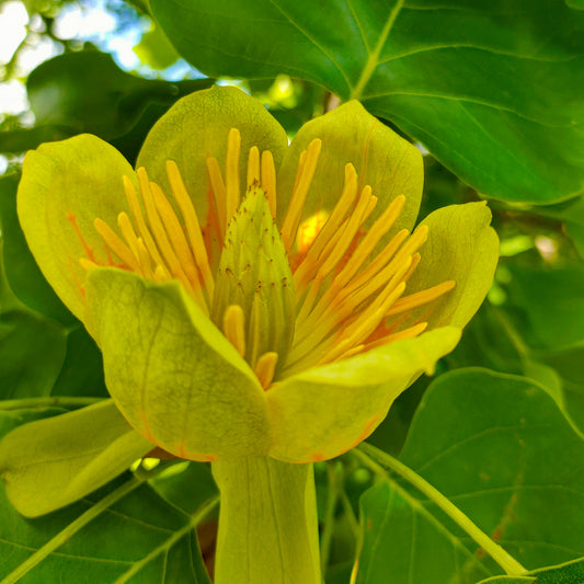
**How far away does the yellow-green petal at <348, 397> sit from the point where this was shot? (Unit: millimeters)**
115 mm

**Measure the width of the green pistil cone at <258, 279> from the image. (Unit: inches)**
0.4 in

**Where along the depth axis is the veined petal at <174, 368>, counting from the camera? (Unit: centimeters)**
11.5 cm

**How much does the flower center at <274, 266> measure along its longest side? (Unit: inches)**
2.0 in

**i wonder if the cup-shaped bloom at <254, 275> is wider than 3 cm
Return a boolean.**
true

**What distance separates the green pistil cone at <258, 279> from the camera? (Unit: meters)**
0.143 m

